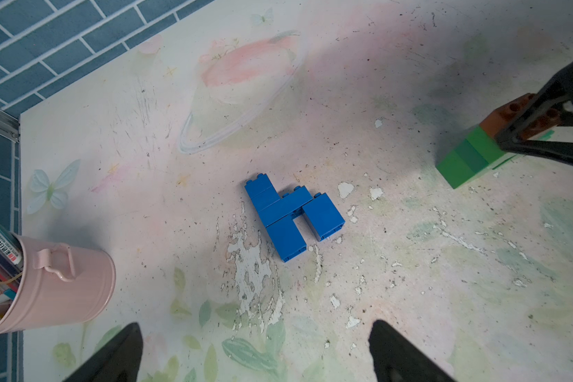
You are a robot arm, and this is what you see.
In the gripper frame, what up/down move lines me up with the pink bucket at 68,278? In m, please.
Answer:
Move the gripper 0.104 m down.
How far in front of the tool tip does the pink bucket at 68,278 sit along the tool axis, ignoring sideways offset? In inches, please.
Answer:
4.9 in from the fingertips.
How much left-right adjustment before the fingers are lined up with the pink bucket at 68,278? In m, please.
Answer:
0.204 m to the left.
